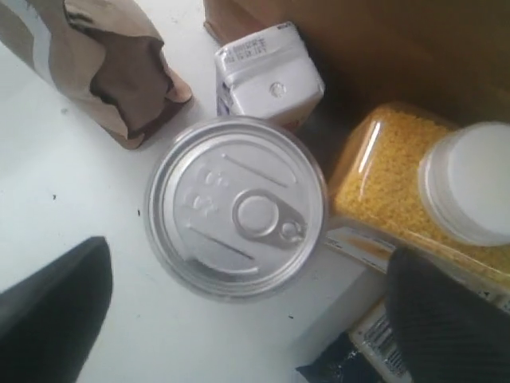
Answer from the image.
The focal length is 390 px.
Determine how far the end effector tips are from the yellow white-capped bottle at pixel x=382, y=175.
approx 70 millimetres
